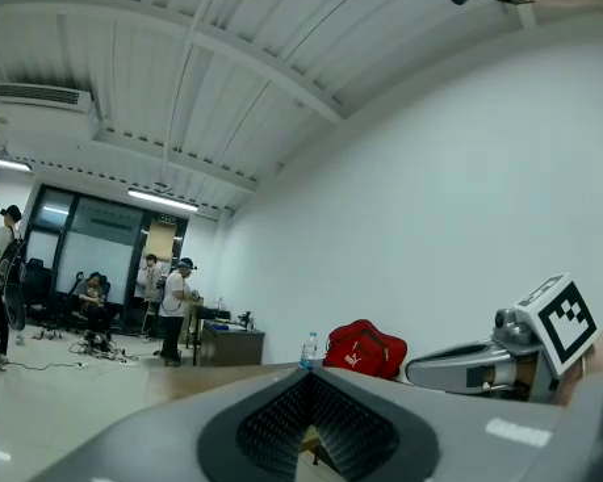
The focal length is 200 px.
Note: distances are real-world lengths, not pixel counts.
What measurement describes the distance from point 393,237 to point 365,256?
20.1 centimetres

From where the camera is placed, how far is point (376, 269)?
106.9 cm

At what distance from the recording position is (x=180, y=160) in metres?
2.471

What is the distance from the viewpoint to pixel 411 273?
90.0 cm

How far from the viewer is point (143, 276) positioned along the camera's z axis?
10.418 ft

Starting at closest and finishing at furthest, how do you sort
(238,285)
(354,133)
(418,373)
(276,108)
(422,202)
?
(418,373)
(422,202)
(354,133)
(276,108)
(238,285)

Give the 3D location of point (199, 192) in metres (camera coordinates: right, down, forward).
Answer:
(-1.885, -0.947, 3.482)

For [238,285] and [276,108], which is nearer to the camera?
[276,108]

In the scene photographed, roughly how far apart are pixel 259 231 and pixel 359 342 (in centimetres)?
197.8

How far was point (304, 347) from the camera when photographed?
0.800m

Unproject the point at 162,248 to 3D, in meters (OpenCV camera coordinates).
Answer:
(-2.772, 0.075, 3.510)

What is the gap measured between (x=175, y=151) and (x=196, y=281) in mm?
2322

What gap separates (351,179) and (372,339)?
1121 mm

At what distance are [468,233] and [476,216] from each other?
0.087m

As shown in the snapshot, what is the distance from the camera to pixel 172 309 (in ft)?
7.173

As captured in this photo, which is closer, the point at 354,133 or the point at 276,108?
the point at 354,133

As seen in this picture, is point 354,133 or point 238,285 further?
point 238,285

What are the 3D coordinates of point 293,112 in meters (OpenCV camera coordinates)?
(-0.080, -1.335, 1.927)

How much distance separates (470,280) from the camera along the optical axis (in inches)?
26.61

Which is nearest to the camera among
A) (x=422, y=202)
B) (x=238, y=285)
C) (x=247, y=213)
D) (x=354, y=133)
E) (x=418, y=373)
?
(x=418, y=373)

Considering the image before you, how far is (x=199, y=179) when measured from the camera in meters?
3.095

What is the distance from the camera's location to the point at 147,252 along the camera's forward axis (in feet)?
10.933

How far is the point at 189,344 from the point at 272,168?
10.367 ft
